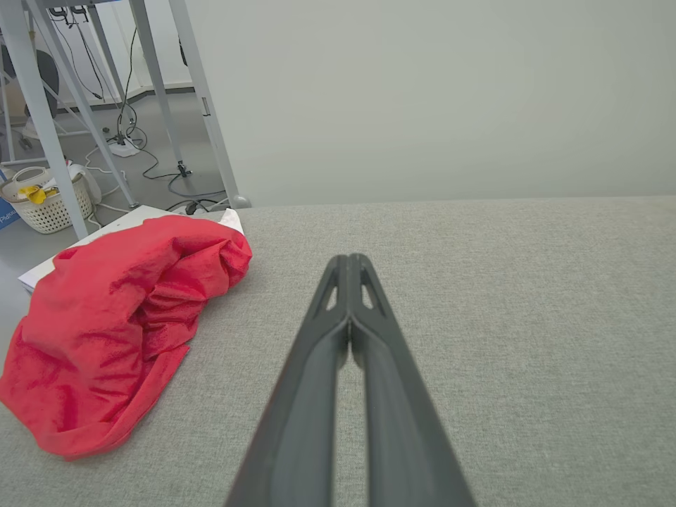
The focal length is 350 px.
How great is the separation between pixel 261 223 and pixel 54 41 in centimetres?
104.0

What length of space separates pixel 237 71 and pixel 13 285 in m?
0.895

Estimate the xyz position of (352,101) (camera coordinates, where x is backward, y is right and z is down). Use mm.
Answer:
(-554, 24, -249)

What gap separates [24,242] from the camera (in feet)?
3.490

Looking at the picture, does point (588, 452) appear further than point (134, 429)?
No

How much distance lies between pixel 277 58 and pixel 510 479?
1.915ft

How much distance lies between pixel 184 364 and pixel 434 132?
1.643 ft

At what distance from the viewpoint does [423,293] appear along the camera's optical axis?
292 millimetres

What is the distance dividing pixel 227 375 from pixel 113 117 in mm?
2426

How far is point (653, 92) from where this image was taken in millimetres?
479

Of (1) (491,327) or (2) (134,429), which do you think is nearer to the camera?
(2) (134,429)

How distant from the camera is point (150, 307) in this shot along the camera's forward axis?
254 millimetres

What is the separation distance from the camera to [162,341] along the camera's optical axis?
0.839 feet

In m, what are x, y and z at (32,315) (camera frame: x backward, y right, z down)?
(-0.234, -0.215, 0.044)

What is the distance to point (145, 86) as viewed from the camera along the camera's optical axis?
241.0 centimetres

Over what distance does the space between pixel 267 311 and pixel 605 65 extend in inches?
22.52

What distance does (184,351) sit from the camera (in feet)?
0.866

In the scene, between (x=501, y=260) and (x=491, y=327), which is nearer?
(x=491, y=327)

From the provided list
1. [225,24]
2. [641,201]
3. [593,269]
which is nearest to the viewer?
[593,269]

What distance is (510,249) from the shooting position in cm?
32.9

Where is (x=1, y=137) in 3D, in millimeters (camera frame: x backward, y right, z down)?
(-1573, -1637, -563)

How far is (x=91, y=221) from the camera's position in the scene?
1106 mm

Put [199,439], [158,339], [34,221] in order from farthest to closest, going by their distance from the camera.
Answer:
[34,221] → [158,339] → [199,439]
